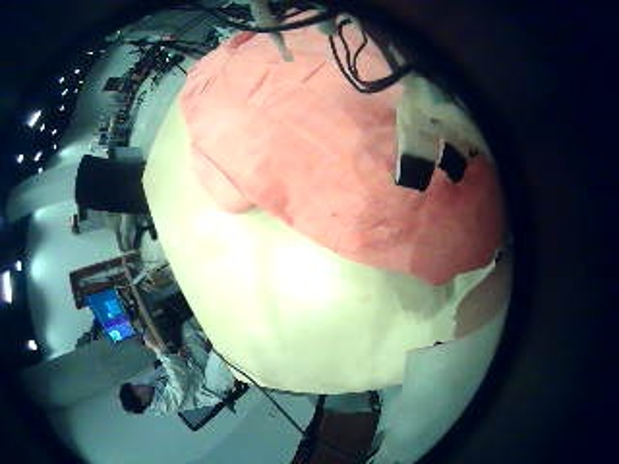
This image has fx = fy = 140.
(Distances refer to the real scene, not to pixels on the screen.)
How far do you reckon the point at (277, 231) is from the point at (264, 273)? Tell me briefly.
Around 0.062 m, point to point.

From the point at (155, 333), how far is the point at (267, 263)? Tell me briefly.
My estimate is 1.028 m.

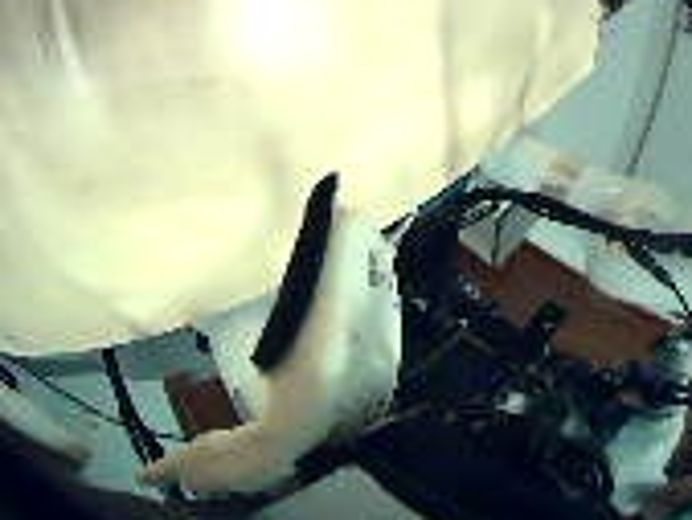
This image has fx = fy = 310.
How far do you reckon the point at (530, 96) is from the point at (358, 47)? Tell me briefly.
Around 0.348 m, point to point.

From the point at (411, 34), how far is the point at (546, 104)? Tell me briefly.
My estimate is 0.390 m.

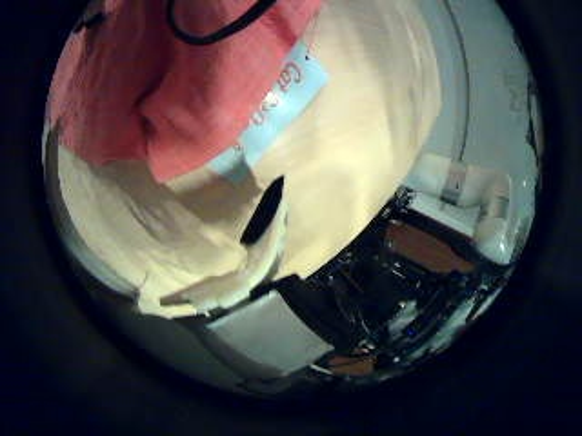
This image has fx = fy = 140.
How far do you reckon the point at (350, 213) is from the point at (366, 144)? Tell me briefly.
Around 0.078 m, point to point.

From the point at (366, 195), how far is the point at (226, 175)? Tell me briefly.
My estimate is 0.149 m.

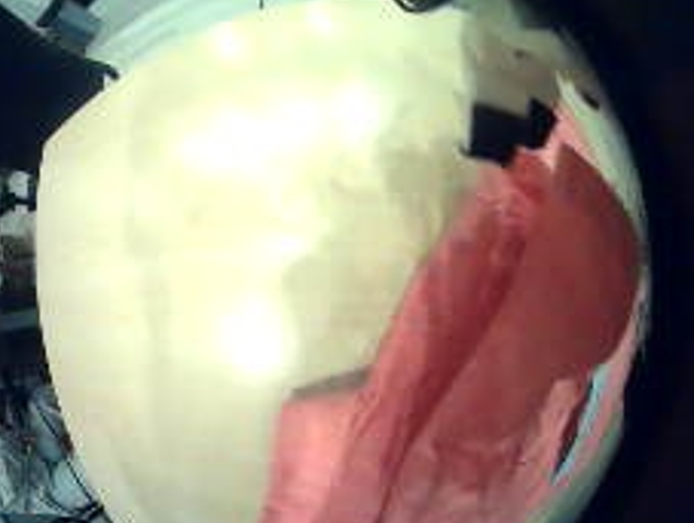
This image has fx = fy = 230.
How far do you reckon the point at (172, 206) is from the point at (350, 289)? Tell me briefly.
Around 0.115 m, point to point.

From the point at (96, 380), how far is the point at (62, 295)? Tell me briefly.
My estimate is 0.095 m.

